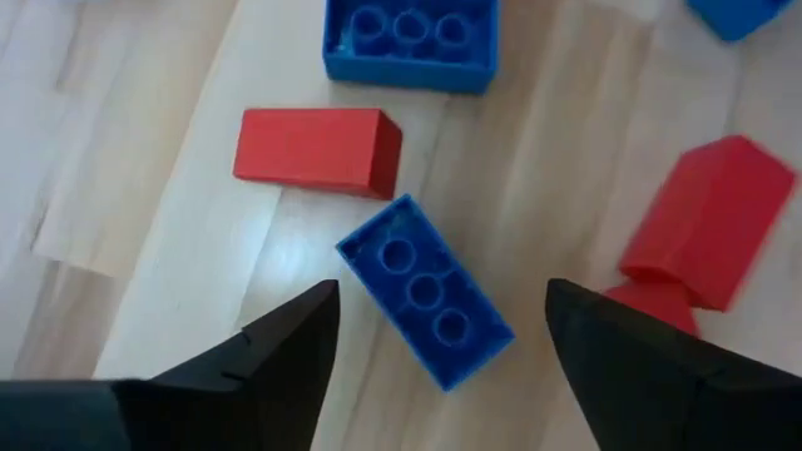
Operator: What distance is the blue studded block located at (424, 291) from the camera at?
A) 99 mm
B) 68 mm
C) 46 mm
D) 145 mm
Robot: D
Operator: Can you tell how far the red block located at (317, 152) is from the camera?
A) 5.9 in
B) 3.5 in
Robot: A
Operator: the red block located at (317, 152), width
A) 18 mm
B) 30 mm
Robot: B
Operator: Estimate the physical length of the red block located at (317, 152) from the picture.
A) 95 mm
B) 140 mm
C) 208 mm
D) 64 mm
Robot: D
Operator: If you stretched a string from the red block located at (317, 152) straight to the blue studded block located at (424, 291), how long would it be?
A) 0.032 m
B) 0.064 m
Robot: B
